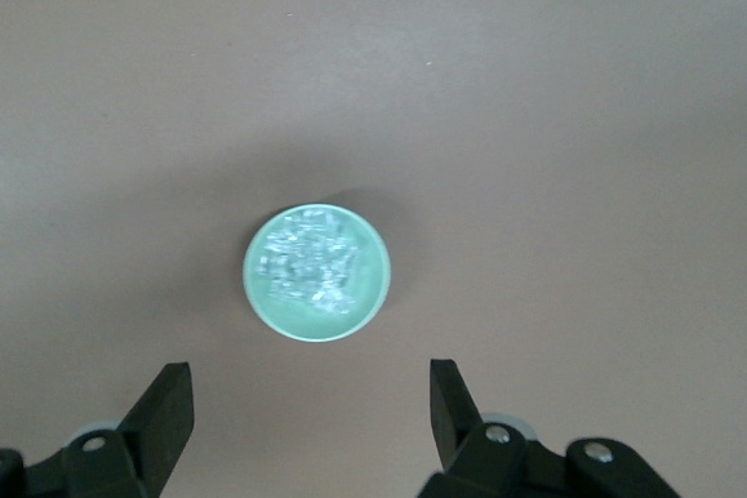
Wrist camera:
> Quick check: fingertips to the bowl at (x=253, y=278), along the approach axis, how far? Report lengths in millimetres. Leave out the unit.
306
> The bowl sits on which side of the fingers, left or right?
left
